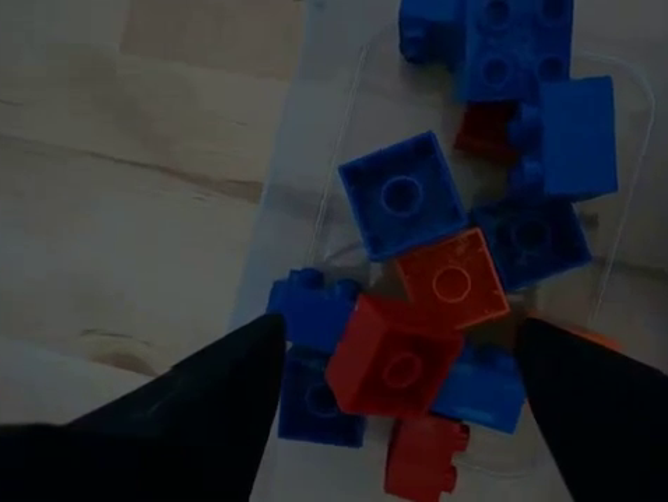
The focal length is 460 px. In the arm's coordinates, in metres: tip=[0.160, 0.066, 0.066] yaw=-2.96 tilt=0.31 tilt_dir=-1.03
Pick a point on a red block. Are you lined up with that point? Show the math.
Red block: at (397, 350)
Going straight down, the gripper lands at: (408, 304)
Error right in the picture ~ -0.002 m
Error up in the picture ~ -0.012 m
Picture right, in the arm's axes = (cos(yaw), sin(yaw)) = (cos(-2.96), sin(-2.96)) = (-0.984, -0.181)
Picture up, in the arm's axes = (-sin(yaw), cos(yaw)) = (0.181, -0.984)
Move = error right * picture right + error up * picture up = -0.002 * (-0.984, -0.181) + (-0.012) * (0.181, -0.984) = (0.000, 0.012) m
New position = tip + move = (0.160, 0.066) + (0.000, 0.012) = (0.160, 0.078) m
Length of the move = sqrt(0.000**2 + 0.012**2) = 0.012 m
Lined up (within 0.02 m)? 0.012 < 0.02, so yes
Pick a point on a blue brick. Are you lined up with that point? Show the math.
Blue brick: at (397, 179)
Going straight down, the gripper lands at: (408, 304)
Error right in the picture ~ -0.004 m
Error up in the picture ~ 0.039 m
Picture right, in the arm's axes = (cos(yaw), sin(yaw)) = (cos(-2.96), sin(-2.96)) = (-0.984, -0.181)
Picture up, in the arm's axes = (-sin(yaw), cos(yaw)) = (0.181, -0.984)
Move = error right * picture right + error up * picture up = -0.004 * (-0.984, -0.181) + 0.039 * (0.181, -0.984) = (0.011, -0.038) m
New position = tip + move = (0.160, 0.066) + (0.011, -0.038) = (0.171, 0.028) m
Length of the move = sqrt(0.011**2 + (-0.038)**2) = 0.040 m
Lined up (within 0.02 m)? 0.040 >= 0.02, so no
